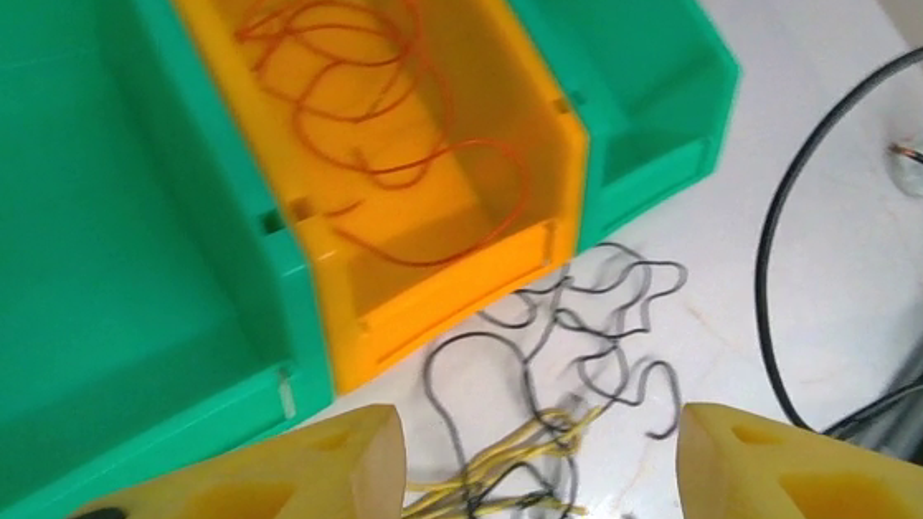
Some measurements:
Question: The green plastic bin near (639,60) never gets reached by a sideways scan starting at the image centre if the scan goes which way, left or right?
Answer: left

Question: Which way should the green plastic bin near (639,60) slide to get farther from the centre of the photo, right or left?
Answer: right

